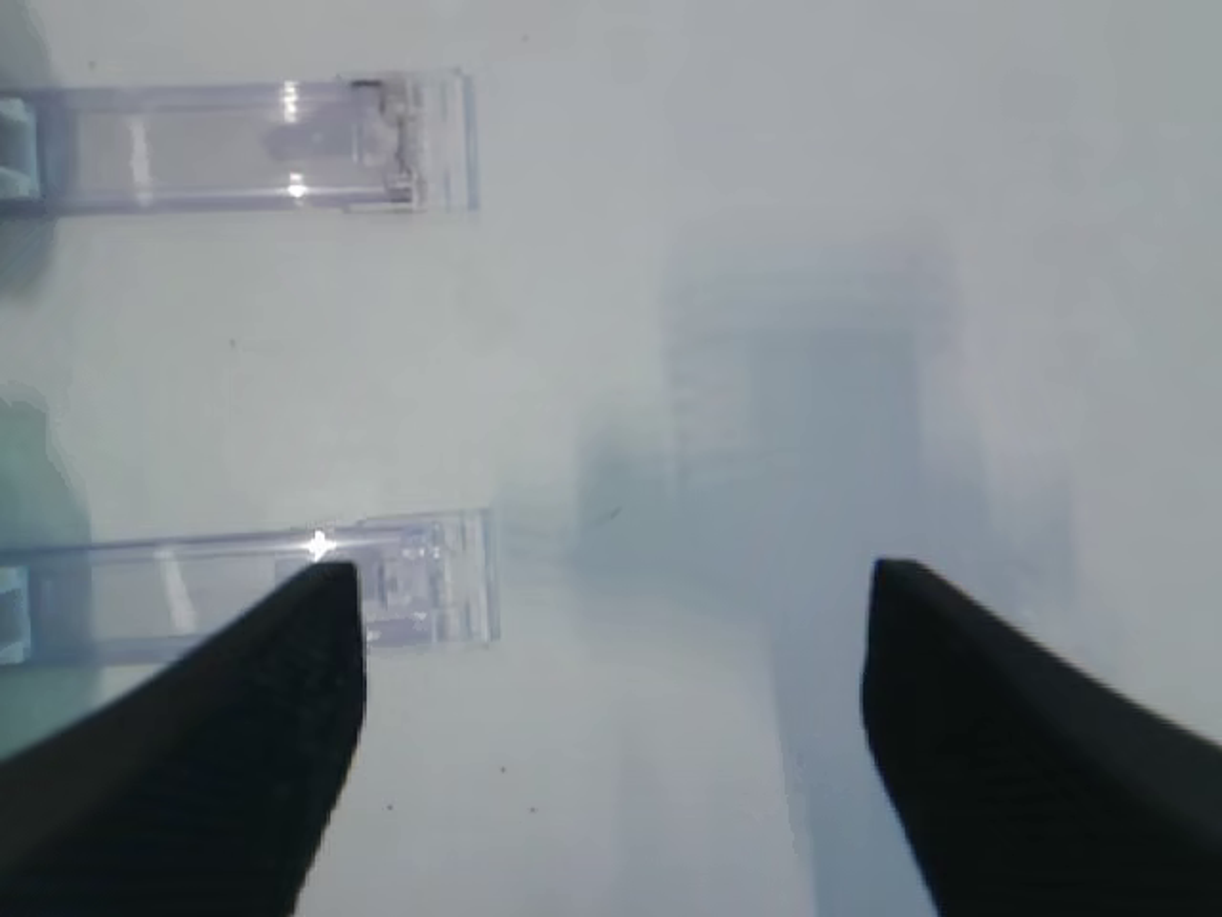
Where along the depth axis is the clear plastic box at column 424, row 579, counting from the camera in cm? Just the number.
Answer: 27.1
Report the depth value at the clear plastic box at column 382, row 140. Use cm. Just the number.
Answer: 26.6
